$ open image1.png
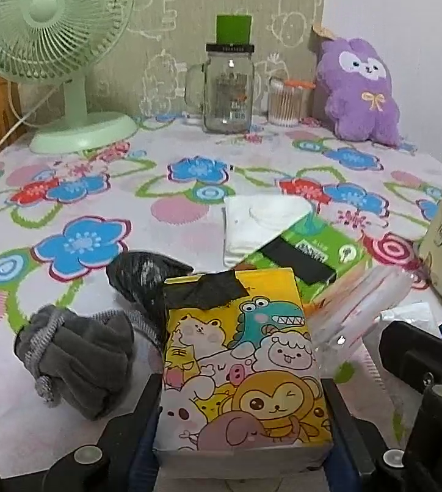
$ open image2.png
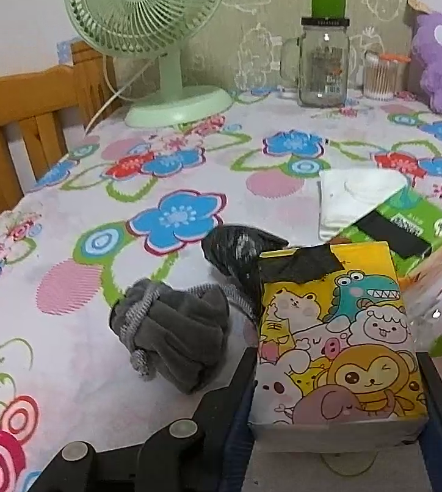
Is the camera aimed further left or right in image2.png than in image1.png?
left
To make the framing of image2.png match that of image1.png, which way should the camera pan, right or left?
right
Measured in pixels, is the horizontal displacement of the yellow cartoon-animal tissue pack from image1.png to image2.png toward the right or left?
right
